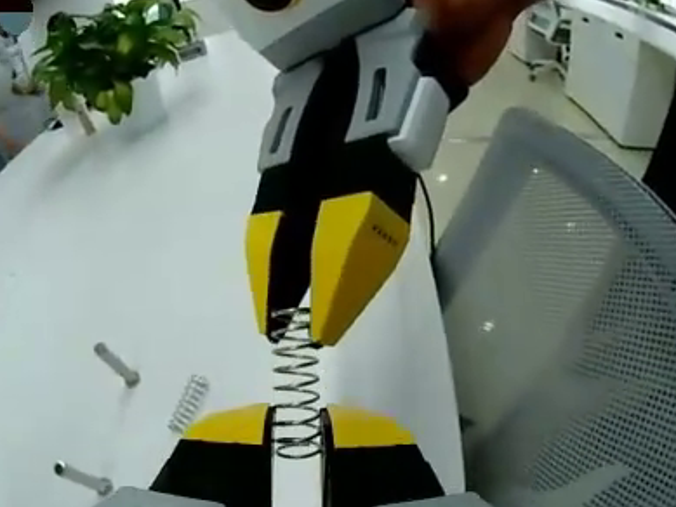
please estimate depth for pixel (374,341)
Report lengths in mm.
294 mm

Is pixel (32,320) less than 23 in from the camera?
yes

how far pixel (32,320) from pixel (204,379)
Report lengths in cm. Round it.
28 cm

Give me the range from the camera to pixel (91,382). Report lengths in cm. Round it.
28 cm

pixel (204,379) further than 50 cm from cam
no

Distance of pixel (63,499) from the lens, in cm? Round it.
19 cm

